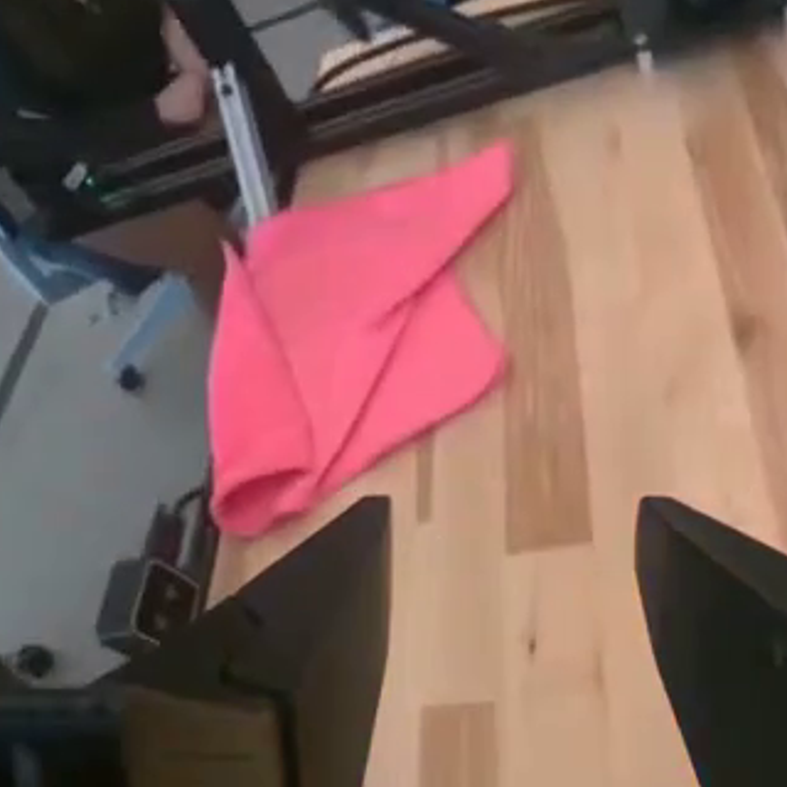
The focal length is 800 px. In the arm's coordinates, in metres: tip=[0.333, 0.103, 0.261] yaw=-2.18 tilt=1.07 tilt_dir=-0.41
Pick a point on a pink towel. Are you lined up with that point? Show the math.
Pink towel: pixel (350, 348)
Going straight down, the gripper lands: below the image
Gap right in the image: about -0.170 m
Gap up in the image: about 0.305 m
Image right, in the arm's axes = (cos(yaw), sin(yaw)) = (cos(-2.18), sin(-2.18)) = (-0.572, -0.820)
Image up, in the arm's axes = (-sin(yaw), cos(yaw)) = (0.820, -0.572)
Move = gap right * image right + gap up * image up = -0.170 * (-0.572, -0.820) + 0.305 * (0.820, -0.572) = (0.347, -0.035) m
New position = tip + move = (0.333, 0.103) + (0.347, -0.035) = (0.680, 0.068) m
Length of the move = sqrt(0.347^2 + (-0.035)^2) = 0.349 m
Lined up (within 0.02 m)? 0.349 >= 0.02, so no
